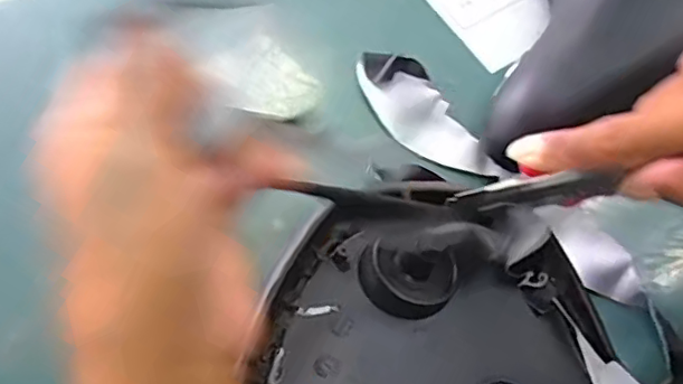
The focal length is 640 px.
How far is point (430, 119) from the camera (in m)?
0.362
